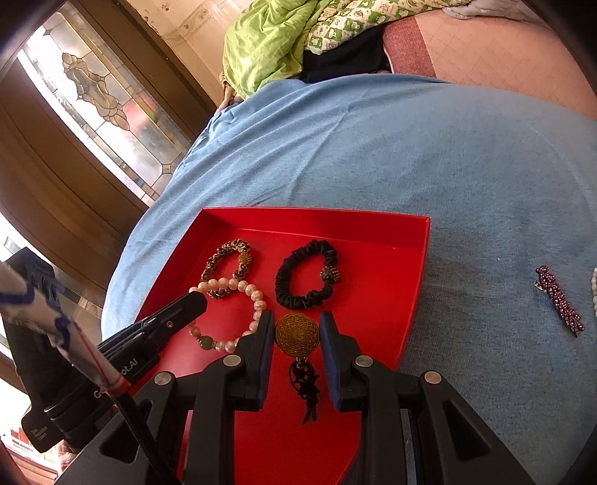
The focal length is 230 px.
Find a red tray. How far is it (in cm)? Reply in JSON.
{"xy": [418, 284], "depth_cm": 10.3}
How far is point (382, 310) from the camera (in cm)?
13.6
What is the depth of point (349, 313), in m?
0.144
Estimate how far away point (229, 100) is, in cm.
62.1
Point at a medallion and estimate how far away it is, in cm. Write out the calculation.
Location: (297, 334)
Edges: (297, 312), (297, 357)
Size in pixels = 357 - 312 = 45 px
Physical size ≈ 2.3 cm
Distance from the camera = focal length · physical size / size in pixels = 230 · 2.3 / 45 = 11.8 cm
